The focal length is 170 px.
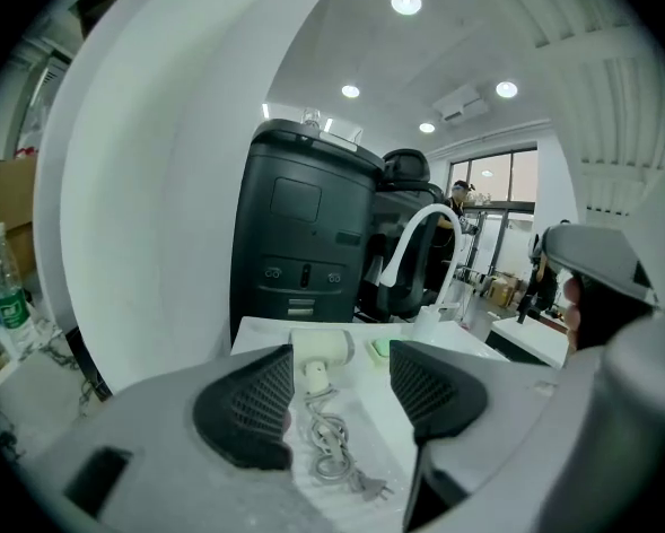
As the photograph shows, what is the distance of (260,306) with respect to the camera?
23.21 inches

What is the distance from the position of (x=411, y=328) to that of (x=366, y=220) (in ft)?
1.477

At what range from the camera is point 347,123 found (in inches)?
198.97

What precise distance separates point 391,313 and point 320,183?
2.317ft

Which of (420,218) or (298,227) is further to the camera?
(298,227)

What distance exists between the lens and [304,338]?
0.293 m

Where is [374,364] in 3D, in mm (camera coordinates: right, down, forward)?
(90, 215, 339)

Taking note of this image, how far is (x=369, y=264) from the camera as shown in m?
0.928

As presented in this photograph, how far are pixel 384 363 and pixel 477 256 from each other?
20.550ft

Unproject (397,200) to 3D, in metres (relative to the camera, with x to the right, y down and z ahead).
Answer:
(0.318, -0.322, 0.765)

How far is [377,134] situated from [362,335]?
735.8 cm

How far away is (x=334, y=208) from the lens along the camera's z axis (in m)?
0.599

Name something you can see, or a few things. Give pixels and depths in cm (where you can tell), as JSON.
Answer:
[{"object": "white arched faucet", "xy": [397, 261], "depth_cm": 30.1}, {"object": "tall black machine", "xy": [304, 230], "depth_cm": 57.6}, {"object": "plug", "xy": [372, 488]}]

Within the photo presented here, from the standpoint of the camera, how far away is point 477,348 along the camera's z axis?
39.6 cm

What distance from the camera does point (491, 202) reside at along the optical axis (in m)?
3.948

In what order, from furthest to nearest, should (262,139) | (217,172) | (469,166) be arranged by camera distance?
(469,166)
(262,139)
(217,172)

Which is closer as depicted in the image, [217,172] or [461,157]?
[217,172]

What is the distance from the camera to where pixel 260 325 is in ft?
1.197
